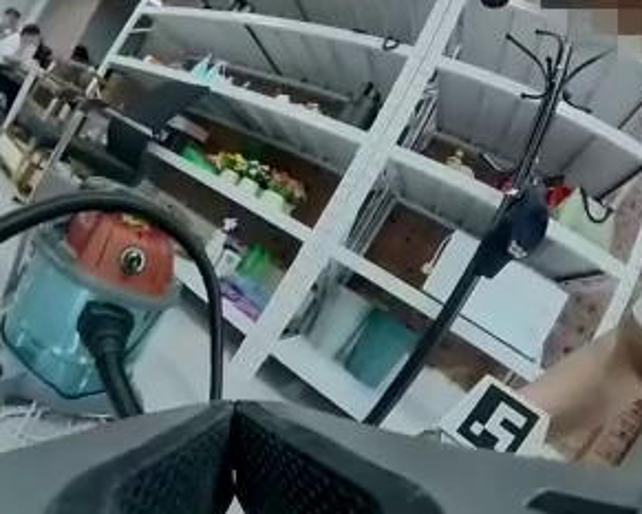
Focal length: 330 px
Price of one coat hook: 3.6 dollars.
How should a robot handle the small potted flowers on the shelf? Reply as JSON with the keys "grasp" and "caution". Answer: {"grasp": "Hold one pot gently around its sides", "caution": "Keep it upright and avoid crushing the flowers"}
How far does the camera sit from the vacuum at <76, 305>? I need it in m. Digits only. Answer: 0.45
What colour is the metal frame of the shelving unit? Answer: The shelving frame is white.
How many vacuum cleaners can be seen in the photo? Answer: There is one vacuum cleaner.
Please give distance of the spot at pixel <201, 371> from the spot at pixel <440, 177>. I need it in m. Digits only. Answer: 1.08
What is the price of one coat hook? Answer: One coat hook costs 3.6 dollars.
